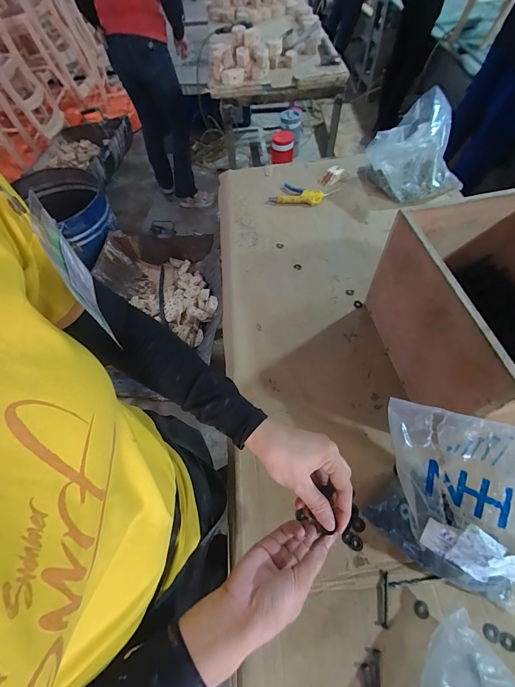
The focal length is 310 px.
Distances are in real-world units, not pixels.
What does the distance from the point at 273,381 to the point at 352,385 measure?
0.501 feet

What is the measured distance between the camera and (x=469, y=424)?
393mm

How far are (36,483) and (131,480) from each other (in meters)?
0.10

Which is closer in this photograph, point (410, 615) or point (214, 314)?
point (410, 615)

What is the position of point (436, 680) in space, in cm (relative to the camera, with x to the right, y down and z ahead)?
(20.8, 39.1, 35.7)

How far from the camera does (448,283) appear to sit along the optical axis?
1.346ft

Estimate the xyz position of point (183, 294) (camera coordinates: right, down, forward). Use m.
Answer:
(-0.399, -0.262, 1.649)

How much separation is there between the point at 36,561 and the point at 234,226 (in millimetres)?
816

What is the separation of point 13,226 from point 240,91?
1.57 m

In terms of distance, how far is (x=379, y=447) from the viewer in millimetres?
528

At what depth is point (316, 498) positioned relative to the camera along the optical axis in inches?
12.93

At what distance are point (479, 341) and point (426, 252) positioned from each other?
5.79 inches

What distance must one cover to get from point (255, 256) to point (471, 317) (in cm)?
51.4

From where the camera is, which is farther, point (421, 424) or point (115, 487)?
point (421, 424)

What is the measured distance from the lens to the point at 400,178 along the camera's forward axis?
32.21 inches

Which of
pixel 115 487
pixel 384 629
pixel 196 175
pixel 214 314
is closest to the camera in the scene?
pixel 115 487

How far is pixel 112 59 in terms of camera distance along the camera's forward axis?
5.899 ft

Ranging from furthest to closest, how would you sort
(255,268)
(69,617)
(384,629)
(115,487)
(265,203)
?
1. (265,203)
2. (255,268)
3. (384,629)
4. (115,487)
5. (69,617)

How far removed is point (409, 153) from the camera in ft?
2.43

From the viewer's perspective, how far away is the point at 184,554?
0.33m

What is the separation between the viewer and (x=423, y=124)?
811 mm

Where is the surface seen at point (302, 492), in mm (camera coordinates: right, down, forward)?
(47, 157, 326)

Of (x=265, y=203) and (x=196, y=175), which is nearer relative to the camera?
(x=265, y=203)
